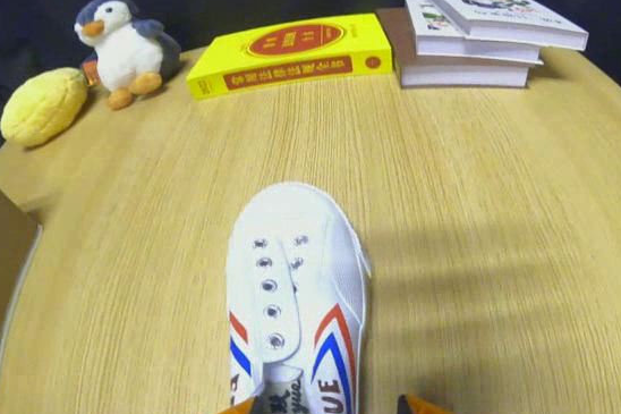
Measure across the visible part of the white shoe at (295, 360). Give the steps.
Real span: about 6.4 cm
Edges: (229, 363), (360, 358)
Span in the image = sqrt((360 - 229)^2 + (363 - 358)^2) = 131 px
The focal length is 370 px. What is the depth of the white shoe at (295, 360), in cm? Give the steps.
Depth = focal length * real span / span in the image = 370 * 6.4 / 131 = 18.1 cm
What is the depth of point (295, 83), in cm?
42.0
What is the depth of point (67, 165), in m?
0.419
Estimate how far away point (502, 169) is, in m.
0.295
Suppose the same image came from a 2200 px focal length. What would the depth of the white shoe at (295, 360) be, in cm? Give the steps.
Depth = focal length * real span / span in the image = 2200 * 6.4 / 131 = 107.5 cm
